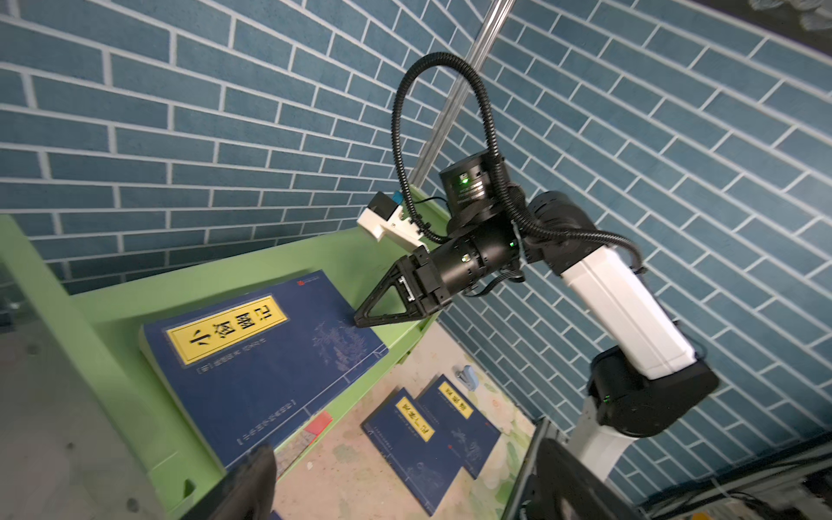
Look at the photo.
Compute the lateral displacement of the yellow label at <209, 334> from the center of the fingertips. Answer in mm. Around 159 mm to the left.
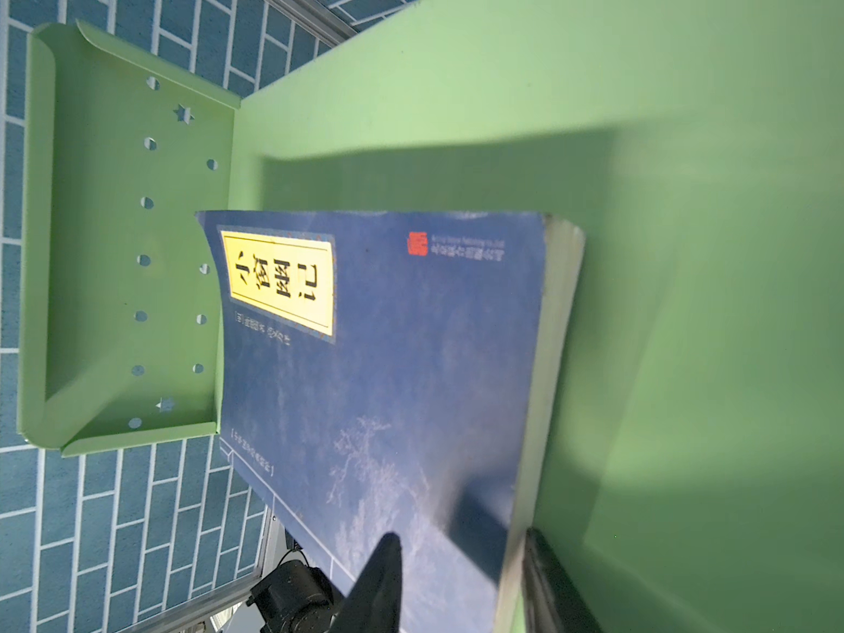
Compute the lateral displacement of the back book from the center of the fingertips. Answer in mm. Around 16 mm to the left.
